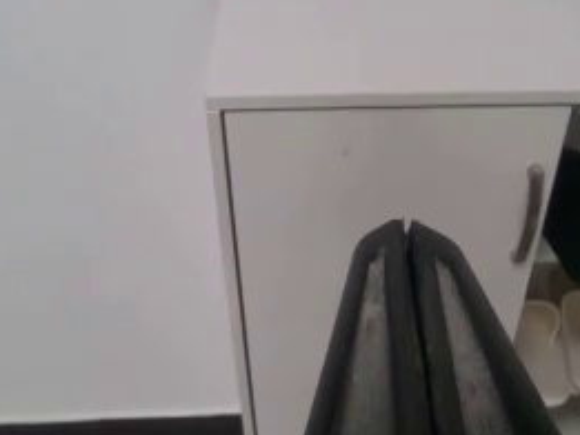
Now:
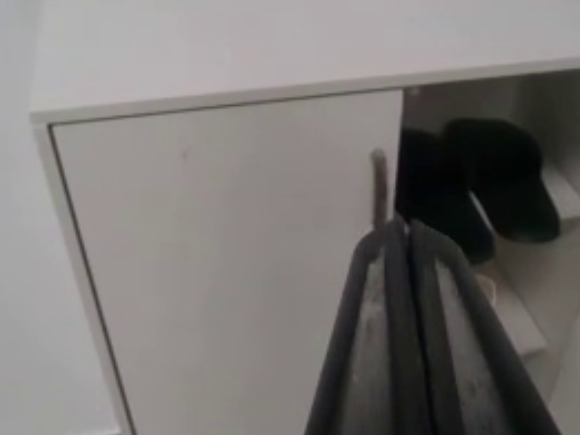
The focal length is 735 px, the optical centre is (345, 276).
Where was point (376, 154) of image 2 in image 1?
[534, 170]
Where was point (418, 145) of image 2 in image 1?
[571, 164]
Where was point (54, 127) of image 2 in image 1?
[226, 113]
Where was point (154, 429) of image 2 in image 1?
[274, 415]
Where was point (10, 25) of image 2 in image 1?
[186, 13]
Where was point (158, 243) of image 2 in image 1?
[306, 235]
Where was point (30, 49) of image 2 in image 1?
[201, 37]
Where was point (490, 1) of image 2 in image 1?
out of view
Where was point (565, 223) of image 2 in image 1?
out of view
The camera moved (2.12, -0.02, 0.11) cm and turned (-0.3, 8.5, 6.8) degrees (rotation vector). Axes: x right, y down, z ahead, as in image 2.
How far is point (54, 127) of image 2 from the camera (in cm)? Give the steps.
Match in image 1: (226, 113)
Lens distortion: small
With the camera's turn undone = (226, 113) rotated by (0.3, -8.5, -6.8) degrees = (91, 125)
Disparity in x = 91 - 54 = 37 px
Pixels from centre = 91 - 345 = -254 px
Depth = (focal length * move right - pixels from centre * move ahead) / disparity = (735 * 2.12 - (-254) * 0.11) / 37 = (1558.2 - (-27.94)) / 37 = 1586.14 / 37 = 42.9 cm
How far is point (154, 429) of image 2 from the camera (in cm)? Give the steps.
Match in image 1: (274, 415)
Lens distortion: small
With the camera's turn undone = (274, 415) rotated by (0.3, -8.5, -6.8) degrees = (179, 428)
Disparity in x = 179 - 154 = 25 px
Pixels from centre = 179 - 345 = -166 px
Depth = (focal length * move right - pixels from centre * move ahead) / disparity = (735 * 2.12 - (-166) * 0.11) / 25 = (1558.2 - (-18.26)) / 25 = 1576.46 / 25 = 63.1 cm
